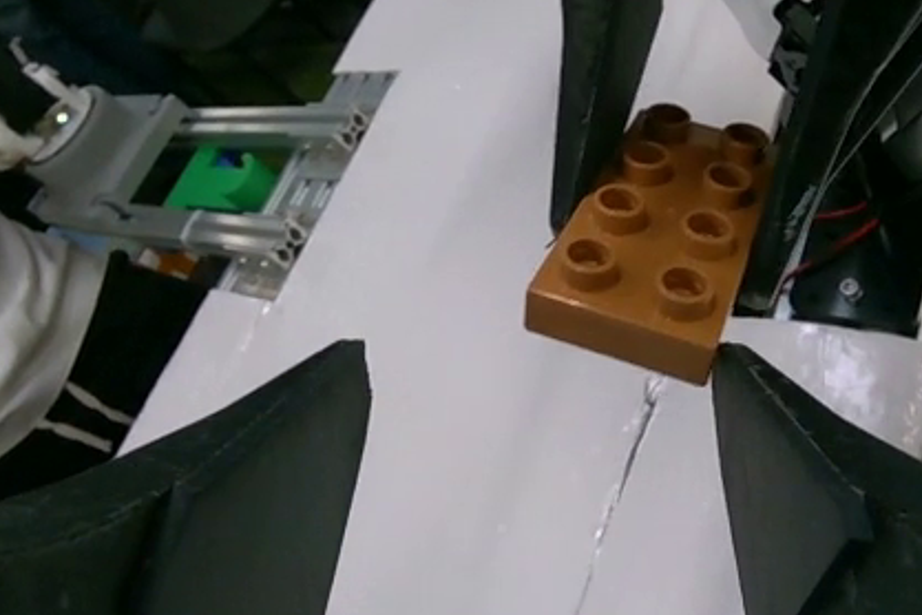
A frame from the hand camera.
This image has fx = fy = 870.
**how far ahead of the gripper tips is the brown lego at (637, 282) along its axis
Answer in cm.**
0.7 cm

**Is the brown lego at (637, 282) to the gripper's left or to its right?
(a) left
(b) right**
b

